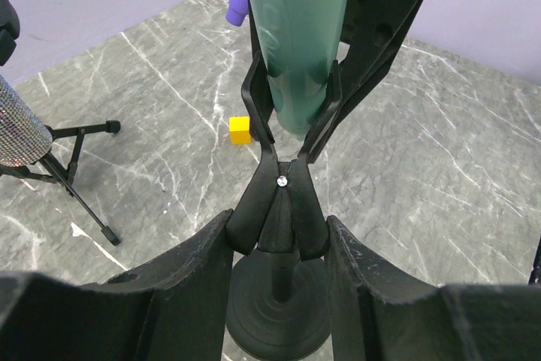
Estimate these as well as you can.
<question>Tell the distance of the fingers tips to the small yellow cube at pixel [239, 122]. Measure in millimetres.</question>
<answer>approx 289 mm</answer>
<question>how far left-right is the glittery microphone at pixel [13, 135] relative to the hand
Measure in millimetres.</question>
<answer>184 mm to the left, more or less.</answer>
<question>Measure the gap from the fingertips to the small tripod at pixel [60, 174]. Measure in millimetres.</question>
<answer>approx 284 mm</answer>
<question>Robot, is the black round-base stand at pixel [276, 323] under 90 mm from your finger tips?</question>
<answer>No.</answer>
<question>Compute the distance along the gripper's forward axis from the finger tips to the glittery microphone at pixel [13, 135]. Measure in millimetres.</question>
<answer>Around 78 mm forward.</answer>
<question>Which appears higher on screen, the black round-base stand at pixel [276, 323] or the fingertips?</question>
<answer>The fingertips are higher in the 2D image.</answer>
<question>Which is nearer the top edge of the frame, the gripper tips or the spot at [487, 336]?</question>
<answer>The gripper tips are closer to the top edge than the spot at [487, 336].</answer>
